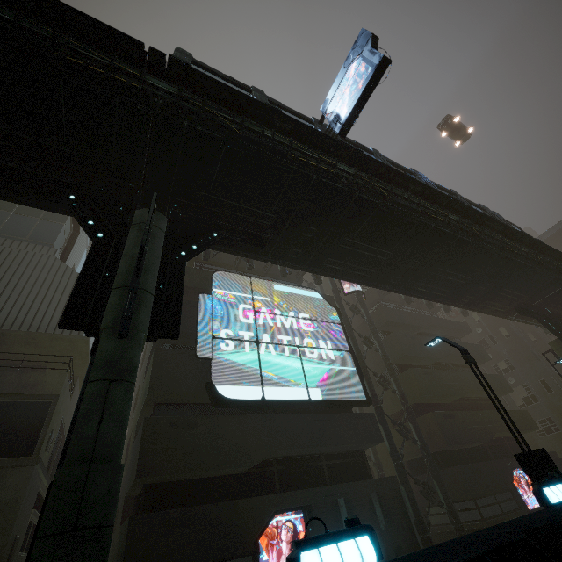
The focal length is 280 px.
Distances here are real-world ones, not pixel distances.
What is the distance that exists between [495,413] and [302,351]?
16.7 meters

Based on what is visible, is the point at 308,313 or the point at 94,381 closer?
the point at 94,381

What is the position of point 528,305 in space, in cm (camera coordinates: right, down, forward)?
(1618, 158, 1839)

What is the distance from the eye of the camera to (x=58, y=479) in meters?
3.44

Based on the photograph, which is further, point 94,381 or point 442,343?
point 442,343

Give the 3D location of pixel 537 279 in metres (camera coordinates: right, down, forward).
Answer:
(15.22, -0.08, 16.66)

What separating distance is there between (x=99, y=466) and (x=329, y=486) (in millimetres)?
11829

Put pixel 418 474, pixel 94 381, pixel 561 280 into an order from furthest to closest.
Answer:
1. pixel 418 474
2. pixel 561 280
3. pixel 94 381

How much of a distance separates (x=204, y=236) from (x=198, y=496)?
33.7ft

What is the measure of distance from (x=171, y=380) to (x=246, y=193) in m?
8.59

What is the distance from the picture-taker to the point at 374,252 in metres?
12.6

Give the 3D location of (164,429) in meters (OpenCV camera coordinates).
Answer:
(-4.53, 5.79, 10.94)

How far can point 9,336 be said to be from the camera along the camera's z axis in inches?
561

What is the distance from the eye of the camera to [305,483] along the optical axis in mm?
13242

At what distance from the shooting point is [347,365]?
17.1 meters

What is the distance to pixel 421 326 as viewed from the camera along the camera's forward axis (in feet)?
80.1

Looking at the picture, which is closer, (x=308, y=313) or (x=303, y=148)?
(x=303, y=148)

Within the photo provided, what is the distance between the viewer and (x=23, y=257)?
17422mm

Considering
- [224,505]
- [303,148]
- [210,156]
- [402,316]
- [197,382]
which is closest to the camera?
[210,156]

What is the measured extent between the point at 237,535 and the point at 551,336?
45.7 meters

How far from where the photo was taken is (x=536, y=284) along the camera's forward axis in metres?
17.0

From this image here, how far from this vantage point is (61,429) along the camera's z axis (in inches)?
659

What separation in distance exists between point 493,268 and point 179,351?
16.8 meters
